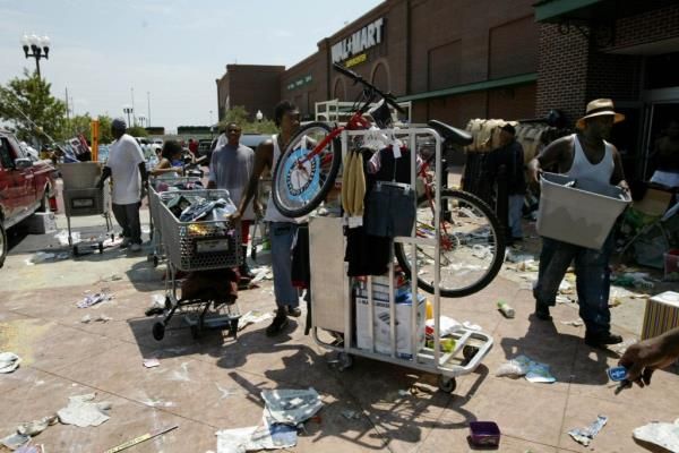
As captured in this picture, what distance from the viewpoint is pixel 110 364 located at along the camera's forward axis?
419cm

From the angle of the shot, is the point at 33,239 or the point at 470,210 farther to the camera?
the point at 33,239

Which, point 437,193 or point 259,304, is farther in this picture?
point 259,304

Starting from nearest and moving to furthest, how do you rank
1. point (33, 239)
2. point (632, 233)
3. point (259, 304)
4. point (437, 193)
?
point (437, 193), point (259, 304), point (632, 233), point (33, 239)

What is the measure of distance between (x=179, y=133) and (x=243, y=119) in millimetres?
29710

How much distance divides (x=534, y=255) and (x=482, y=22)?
58.0 feet

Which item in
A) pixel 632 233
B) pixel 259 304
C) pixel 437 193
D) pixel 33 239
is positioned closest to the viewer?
pixel 437 193

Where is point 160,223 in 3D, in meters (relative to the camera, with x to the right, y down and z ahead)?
(-2.01, -0.03, 5.78)

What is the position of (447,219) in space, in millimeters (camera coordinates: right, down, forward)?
(1124, -77, 5367)

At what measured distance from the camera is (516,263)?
7.20m

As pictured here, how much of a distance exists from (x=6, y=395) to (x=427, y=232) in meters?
3.49

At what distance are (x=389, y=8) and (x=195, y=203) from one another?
29.3 metres

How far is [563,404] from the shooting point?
344 cm

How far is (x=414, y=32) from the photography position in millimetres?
28812

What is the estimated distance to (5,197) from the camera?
819cm

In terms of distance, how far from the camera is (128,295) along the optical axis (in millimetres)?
6074

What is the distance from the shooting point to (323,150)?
405 centimetres

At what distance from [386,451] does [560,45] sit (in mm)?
10305

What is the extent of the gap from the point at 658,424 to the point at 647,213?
4.44 metres

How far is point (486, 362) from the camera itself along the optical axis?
409 cm

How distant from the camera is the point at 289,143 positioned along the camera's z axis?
4.35 m

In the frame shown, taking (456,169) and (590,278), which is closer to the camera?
(590,278)

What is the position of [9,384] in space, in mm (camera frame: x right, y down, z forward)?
(-2482, 1188, 3883)
